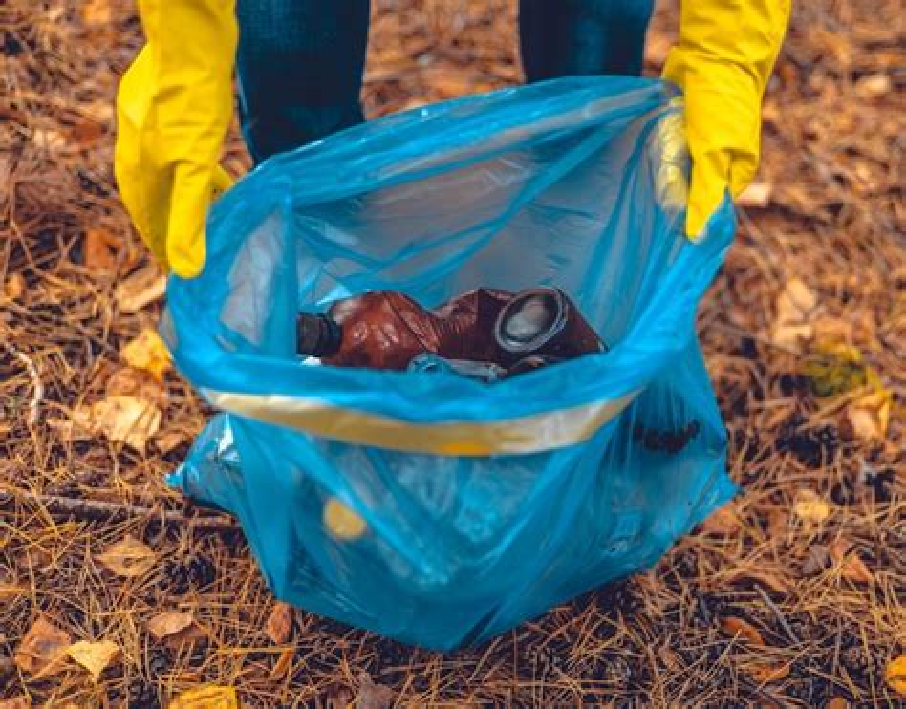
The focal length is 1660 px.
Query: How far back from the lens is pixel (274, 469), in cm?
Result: 127.7 cm
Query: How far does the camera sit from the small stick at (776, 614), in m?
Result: 1.489 m
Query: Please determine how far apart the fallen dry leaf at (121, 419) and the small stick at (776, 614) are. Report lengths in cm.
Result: 63.4 cm
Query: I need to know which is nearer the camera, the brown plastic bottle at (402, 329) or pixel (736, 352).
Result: the brown plastic bottle at (402, 329)
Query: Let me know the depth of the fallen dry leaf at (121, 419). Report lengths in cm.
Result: 156.7 cm
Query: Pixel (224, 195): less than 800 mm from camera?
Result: no
